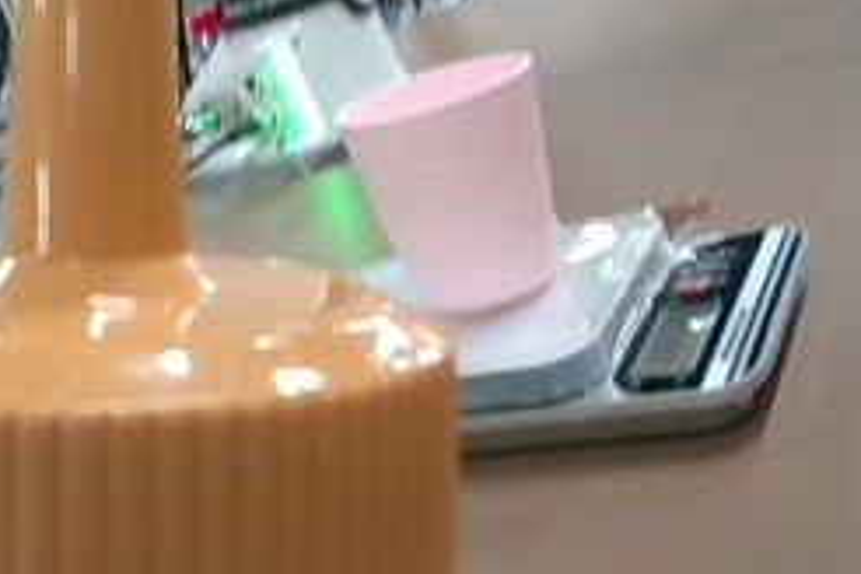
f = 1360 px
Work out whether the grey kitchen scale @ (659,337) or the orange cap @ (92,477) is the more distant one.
Farther: the grey kitchen scale
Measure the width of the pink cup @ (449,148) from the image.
Around 6.6 cm, I'd say.
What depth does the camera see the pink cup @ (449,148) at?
The camera is 48.3 cm from the pink cup @ (449,148).
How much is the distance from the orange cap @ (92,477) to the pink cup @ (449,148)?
42.4 cm
